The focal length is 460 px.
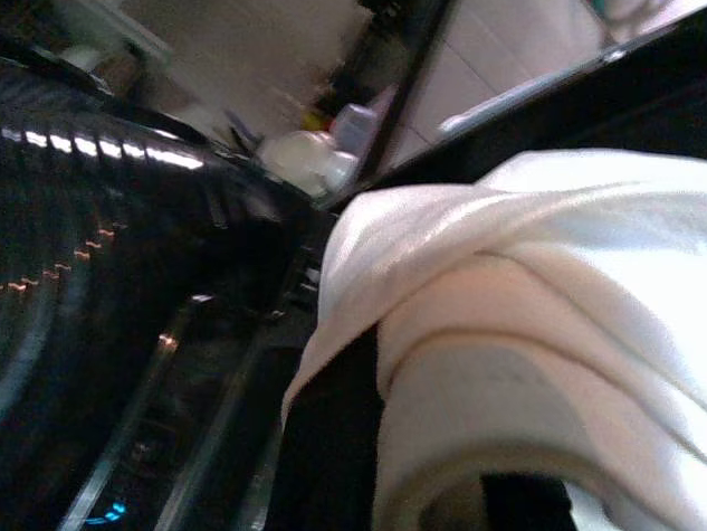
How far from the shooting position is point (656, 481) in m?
0.071

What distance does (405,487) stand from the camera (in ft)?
0.216

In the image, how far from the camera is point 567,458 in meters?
0.070

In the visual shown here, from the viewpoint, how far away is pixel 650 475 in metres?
0.071

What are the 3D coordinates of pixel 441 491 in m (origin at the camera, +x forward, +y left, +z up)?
(0.067, -0.013, -0.033)

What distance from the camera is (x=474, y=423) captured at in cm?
6.9

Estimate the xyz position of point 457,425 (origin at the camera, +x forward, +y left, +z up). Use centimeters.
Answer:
(7.0, -1.6, -2.4)

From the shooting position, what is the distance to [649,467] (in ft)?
0.236

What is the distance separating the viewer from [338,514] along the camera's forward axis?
0.225 ft

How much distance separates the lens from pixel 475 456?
6.7cm

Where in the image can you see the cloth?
(534, 287)
